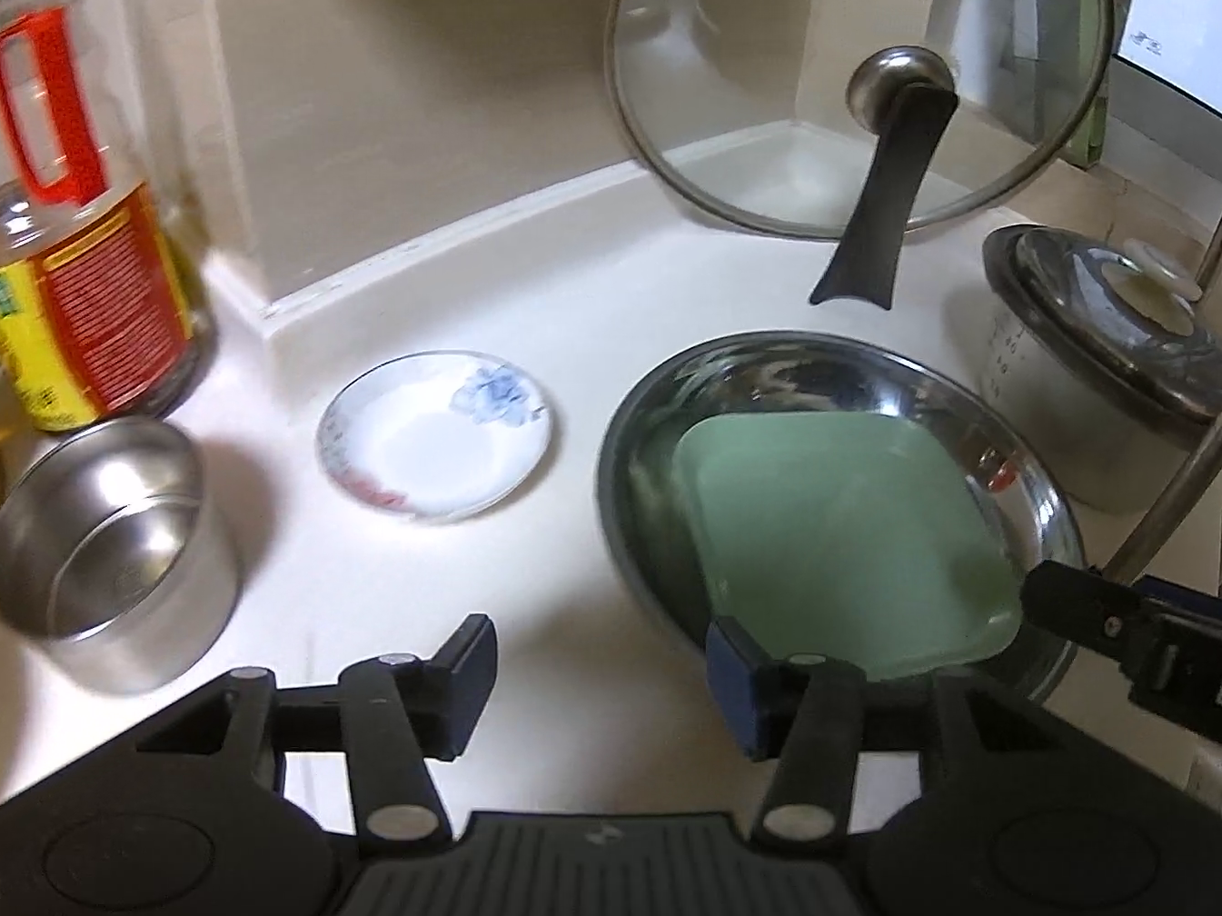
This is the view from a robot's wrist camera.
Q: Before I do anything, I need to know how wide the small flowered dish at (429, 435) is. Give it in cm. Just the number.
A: 10.3
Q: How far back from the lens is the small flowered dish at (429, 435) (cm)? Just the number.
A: 30.7
